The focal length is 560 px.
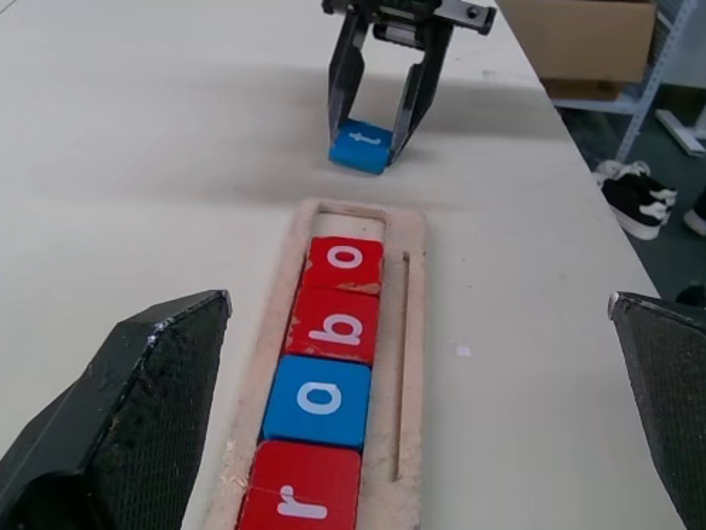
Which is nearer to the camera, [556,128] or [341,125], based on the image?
[341,125]

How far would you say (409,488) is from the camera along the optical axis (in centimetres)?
16.9

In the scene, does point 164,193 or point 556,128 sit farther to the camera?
point 556,128

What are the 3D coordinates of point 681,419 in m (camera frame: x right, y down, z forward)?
(0.048, 0.023, 0.079)

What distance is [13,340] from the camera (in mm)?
196

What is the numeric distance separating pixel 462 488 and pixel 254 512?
2.55 inches

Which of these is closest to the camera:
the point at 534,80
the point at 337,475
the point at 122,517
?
the point at 122,517

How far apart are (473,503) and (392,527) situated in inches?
1.12

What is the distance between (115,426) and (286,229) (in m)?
0.197

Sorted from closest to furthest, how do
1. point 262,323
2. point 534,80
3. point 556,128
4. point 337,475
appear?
point 337,475, point 262,323, point 556,128, point 534,80

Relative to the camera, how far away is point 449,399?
0.652ft

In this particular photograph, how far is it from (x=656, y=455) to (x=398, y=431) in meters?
0.106

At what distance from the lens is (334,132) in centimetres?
30.0

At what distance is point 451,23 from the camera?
28.8cm

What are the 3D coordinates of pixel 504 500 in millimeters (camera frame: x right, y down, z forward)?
(48, 74, 173)

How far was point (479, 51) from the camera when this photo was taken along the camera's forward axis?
1.444 feet

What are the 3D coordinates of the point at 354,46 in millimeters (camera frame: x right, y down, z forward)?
(1, -118, 301)

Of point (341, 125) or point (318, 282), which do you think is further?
point (341, 125)

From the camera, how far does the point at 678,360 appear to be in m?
0.080

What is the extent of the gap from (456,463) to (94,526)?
14.0cm

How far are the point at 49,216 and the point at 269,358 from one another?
12.4 centimetres

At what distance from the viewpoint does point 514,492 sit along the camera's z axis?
0.176 metres

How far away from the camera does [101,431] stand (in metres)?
0.061
